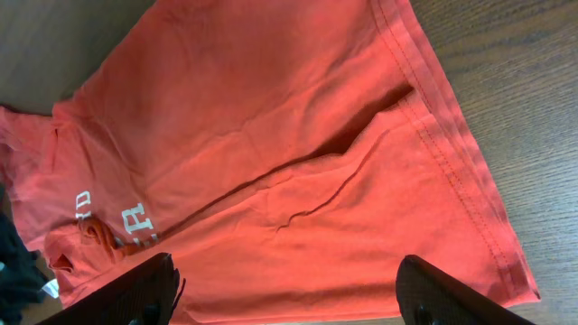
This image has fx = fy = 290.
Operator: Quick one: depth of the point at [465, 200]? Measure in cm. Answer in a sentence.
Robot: The point at [465, 200] sits 20.7 cm from the camera.
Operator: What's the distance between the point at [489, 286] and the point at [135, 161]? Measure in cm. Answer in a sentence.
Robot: Going straight from the point at [489, 286] to the point at [135, 161] covers 36.6 cm.
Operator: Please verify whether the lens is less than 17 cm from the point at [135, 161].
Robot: No
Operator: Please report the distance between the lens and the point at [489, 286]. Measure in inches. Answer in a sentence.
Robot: Looking through the camera, the point at [489, 286] is about 8.4 in away.
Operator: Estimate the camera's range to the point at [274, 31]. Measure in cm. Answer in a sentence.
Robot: From the lens, the point at [274, 31] is about 23.3 cm away.
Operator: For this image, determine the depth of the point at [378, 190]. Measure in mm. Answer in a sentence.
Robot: The camera is separated from the point at [378, 190] by 232 mm.
